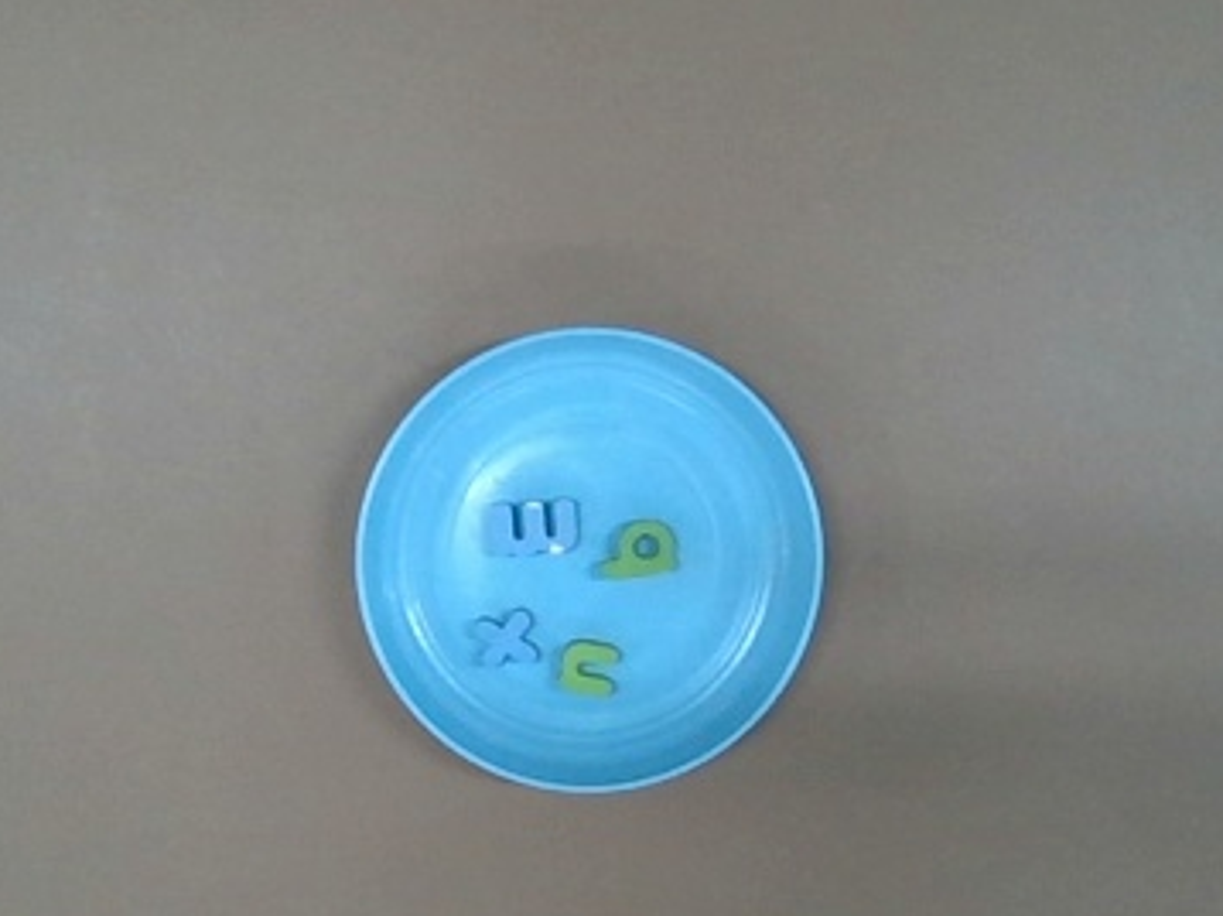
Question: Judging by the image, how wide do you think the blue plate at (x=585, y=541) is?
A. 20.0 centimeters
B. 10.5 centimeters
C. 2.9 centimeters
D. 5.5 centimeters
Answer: A

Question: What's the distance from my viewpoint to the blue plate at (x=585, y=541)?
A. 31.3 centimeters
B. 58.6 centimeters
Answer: B

